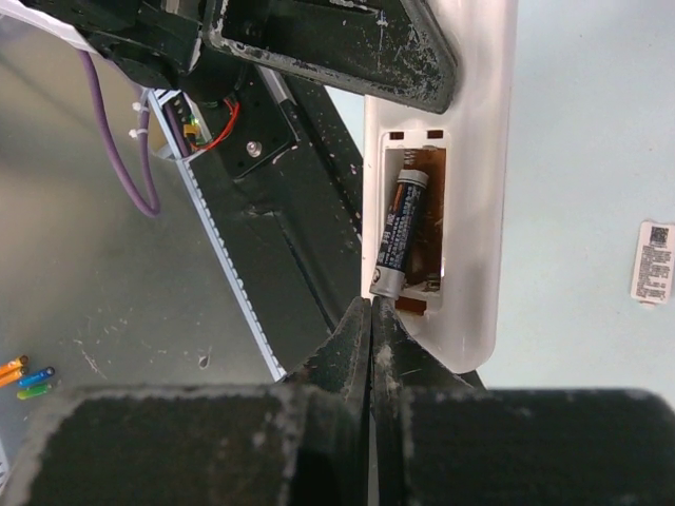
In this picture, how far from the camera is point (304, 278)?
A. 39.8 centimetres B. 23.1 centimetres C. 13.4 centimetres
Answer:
A
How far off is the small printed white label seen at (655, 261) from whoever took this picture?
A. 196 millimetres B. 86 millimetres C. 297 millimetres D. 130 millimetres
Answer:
C
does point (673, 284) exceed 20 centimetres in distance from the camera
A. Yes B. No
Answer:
A
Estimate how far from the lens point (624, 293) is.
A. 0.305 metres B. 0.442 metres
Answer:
A
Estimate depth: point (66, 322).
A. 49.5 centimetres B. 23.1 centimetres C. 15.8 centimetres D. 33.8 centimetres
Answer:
A
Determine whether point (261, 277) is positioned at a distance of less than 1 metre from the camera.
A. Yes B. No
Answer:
A
